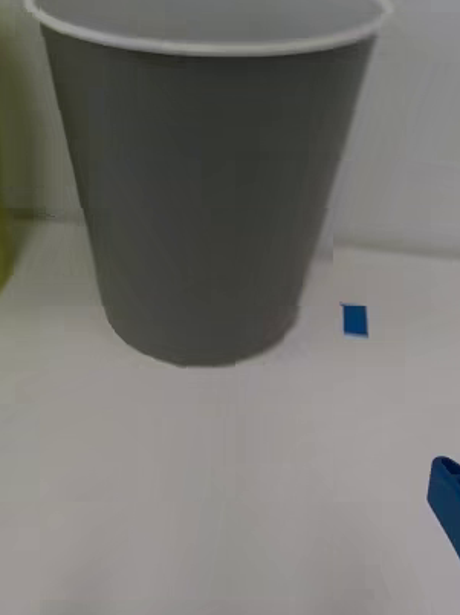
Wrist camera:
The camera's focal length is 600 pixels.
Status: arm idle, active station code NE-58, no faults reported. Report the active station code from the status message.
NE-58
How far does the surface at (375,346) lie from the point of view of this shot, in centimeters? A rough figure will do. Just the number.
45
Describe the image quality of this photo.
Dim, soft and slightly blurry
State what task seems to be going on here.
The gripper may be approaching the items on the white surface, but the exact task isn't clear.
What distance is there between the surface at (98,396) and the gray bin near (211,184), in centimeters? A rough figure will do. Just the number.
17
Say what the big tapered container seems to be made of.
Paper or plastic
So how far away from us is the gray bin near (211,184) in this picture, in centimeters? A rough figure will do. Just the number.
32
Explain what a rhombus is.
A rhombus is a four-sided flat shape whose sides are all the same length.
